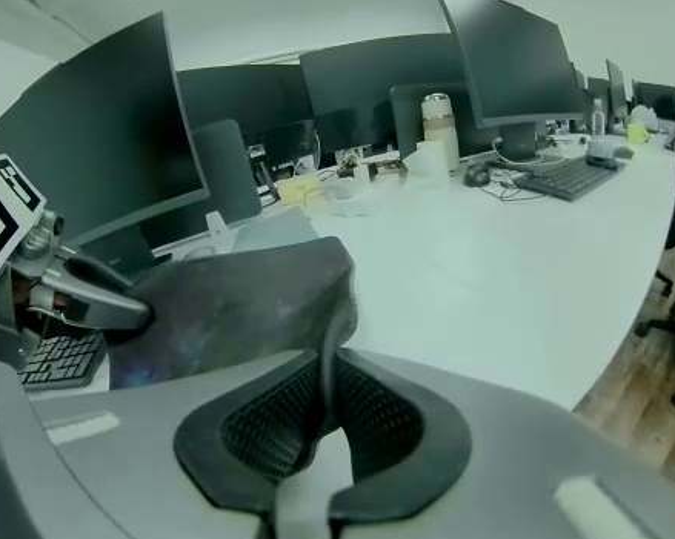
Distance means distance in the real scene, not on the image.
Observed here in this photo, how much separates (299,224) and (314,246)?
20.7cm

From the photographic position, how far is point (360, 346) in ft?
0.595

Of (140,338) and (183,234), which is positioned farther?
(183,234)

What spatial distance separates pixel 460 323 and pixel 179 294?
0.241 m

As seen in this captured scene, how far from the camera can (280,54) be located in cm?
216.0

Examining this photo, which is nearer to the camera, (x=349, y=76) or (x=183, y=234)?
(x=183, y=234)

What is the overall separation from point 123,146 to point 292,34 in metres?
3.390

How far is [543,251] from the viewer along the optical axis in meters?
0.218

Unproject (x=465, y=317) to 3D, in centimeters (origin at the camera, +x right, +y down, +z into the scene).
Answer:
(10.6, 4.2, 18.1)

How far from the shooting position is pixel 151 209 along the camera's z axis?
0.955 feet

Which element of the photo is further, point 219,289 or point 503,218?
point 503,218

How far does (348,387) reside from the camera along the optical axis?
103mm

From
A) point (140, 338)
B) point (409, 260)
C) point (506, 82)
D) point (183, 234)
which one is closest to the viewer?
point (140, 338)

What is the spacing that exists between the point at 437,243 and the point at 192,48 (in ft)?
11.939

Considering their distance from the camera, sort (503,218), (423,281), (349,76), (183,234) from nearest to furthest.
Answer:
(423,281)
(503,218)
(183,234)
(349,76)

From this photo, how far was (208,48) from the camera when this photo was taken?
6.111 ft

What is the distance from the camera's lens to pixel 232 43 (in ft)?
6.313

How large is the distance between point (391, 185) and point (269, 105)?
537 millimetres

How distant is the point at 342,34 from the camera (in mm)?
2214

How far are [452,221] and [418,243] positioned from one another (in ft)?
0.268

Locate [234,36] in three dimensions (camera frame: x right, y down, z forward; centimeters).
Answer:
(-128.9, -289.3, 187.5)

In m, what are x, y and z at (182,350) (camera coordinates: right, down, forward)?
(-0.124, 0.069, 0.164)

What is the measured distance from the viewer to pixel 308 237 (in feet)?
1.172
